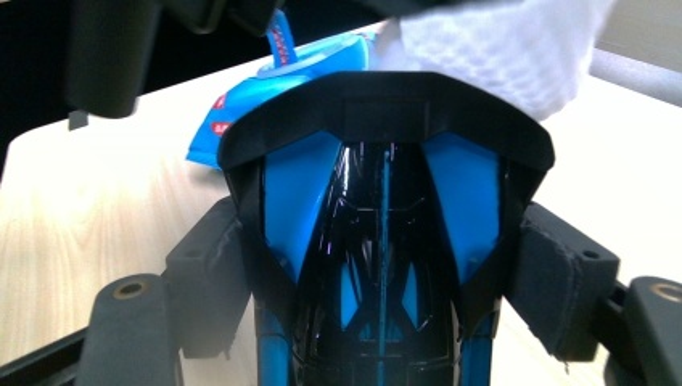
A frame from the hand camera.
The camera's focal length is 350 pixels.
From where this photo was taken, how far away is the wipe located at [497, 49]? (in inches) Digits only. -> 2.9
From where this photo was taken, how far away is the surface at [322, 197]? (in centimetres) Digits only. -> 7.3
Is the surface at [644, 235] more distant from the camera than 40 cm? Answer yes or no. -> no
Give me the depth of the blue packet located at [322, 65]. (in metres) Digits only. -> 0.290
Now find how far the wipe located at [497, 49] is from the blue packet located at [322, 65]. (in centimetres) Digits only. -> 23.4
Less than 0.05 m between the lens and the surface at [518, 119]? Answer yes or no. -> no
